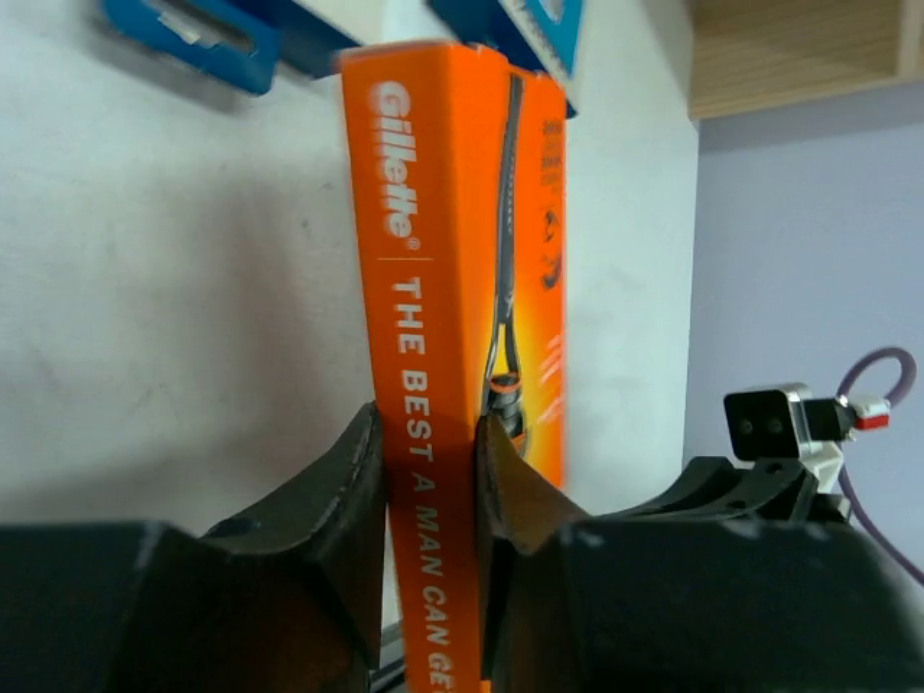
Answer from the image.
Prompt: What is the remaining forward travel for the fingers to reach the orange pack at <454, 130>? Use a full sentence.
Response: The approach-axis offset between the TCP and the orange pack at <454, 130> is 0.7 inches.

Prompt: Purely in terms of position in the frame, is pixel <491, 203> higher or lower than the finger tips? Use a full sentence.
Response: In the frame, pixel <491, 203> appears higher than the finger tips.

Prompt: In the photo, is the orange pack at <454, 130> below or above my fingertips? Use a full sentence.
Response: In the photo, the orange pack at <454, 130> is above the fingertips.

